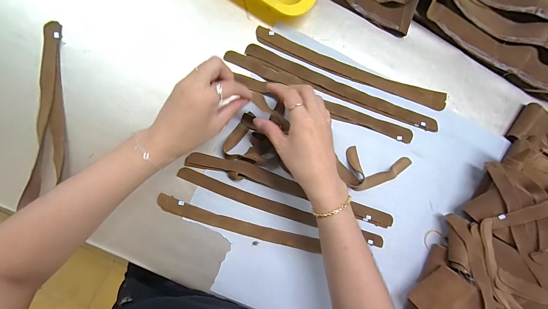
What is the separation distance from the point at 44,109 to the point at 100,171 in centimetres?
17.3

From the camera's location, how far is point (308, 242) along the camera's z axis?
39.7 cm

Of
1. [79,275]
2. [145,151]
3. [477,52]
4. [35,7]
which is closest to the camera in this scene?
[145,151]

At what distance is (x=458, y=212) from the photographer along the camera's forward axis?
0.419 metres

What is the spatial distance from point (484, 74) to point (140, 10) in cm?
55.6

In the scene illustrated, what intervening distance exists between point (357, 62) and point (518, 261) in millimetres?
385

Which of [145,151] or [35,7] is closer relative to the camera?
[145,151]

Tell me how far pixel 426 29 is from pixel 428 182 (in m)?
0.250

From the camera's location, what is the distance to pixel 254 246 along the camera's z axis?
0.390m

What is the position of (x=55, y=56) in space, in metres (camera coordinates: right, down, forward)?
(-0.302, -0.135, 0.367)

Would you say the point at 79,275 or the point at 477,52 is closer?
the point at 477,52

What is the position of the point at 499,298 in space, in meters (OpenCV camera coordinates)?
(0.321, 0.205, 0.379)

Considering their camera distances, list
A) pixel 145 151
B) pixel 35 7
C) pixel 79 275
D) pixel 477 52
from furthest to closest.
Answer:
1. pixel 79 275
2. pixel 477 52
3. pixel 35 7
4. pixel 145 151

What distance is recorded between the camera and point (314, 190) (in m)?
0.310

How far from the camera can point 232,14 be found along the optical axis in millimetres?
403

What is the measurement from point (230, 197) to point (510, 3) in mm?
536

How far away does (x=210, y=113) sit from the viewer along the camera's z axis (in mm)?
294

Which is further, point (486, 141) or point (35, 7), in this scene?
point (486, 141)

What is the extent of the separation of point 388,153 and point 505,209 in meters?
0.177

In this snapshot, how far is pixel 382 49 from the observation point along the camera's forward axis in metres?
0.427

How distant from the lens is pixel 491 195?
1.281 feet

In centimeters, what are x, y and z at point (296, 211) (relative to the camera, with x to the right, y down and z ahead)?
(3.4, 8.5, 39.7)

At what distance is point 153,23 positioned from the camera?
387mm
